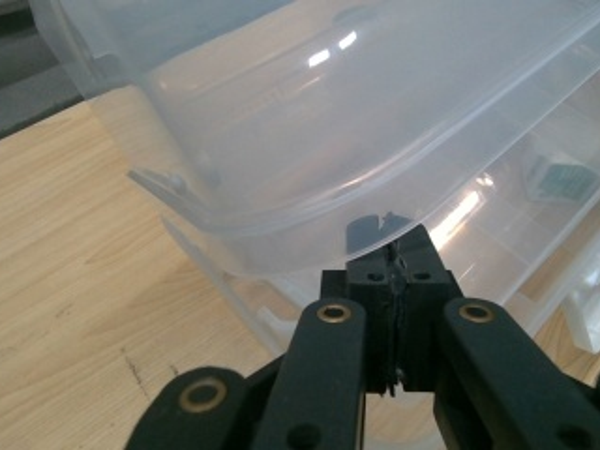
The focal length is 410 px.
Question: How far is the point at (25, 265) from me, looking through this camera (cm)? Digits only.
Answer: 33.1

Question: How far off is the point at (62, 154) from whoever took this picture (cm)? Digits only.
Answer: 39.5

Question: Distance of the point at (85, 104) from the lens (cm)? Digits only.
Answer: 43.3

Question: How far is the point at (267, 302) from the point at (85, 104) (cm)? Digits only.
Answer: 29.6

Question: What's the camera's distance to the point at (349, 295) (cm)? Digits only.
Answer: 8.4

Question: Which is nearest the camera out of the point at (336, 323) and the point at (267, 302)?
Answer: point at (336, 323)

